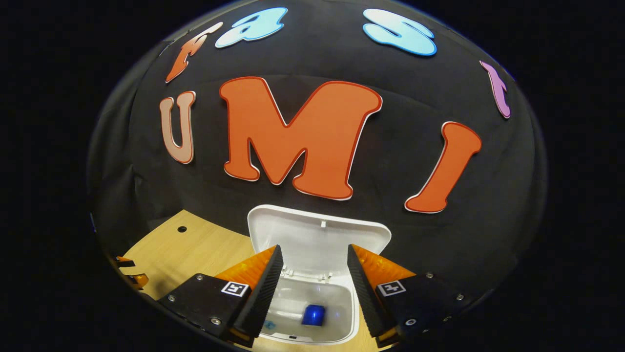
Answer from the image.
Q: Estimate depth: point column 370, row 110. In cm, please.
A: 24.8 centimeters
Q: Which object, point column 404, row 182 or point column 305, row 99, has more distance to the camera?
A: Point column 404, row 182
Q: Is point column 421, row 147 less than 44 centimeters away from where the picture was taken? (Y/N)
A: Y
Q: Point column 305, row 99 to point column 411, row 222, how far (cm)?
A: 45.3 centimeters
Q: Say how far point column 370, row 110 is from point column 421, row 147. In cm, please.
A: 14.1 centimeters
